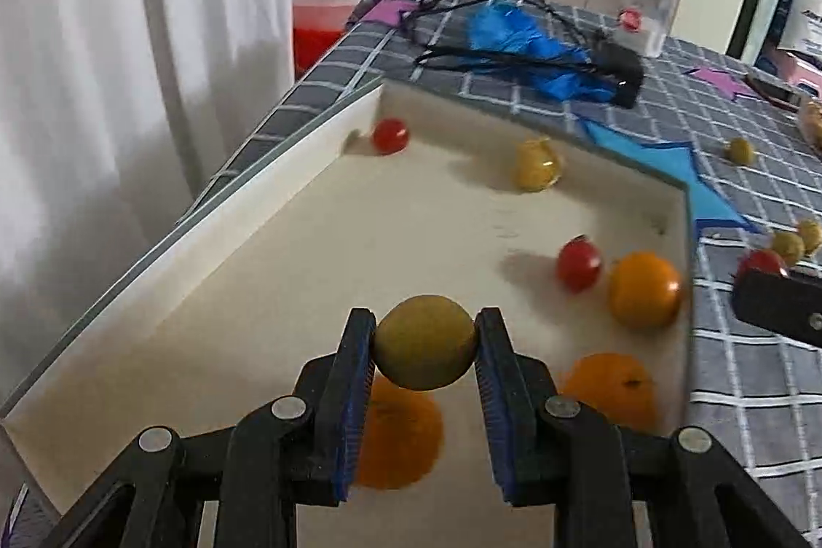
<question>With the camera as the reference point, is the yellow-green fruit seen at 425,351 closer or farther than the oranges?</question>
<answer>closer</answer>
<question>Across the image, toward the yellow-green fruit seen at 425,351, which way does the white tray seen at 260,267 need to go? Left or right?</question>
<answer>right</answer>
<question>Going by the image alone, is the oranges on the right or the left of the yellow-green fruit seen at 425,351?</question>
<answer>right</answer>
<question>Is a gripper opening of 4 centimeters wide enough to fit around the yellow-green fruit seen at 425,351? (yes/no)</question>
<answer>yes</answer>
<question>To end up at the white tray seen at 260,267, does the yellow-green fruit seen at 425,351 have to move farther from the camera or closer to it?</question>
<answer>farther</answer>
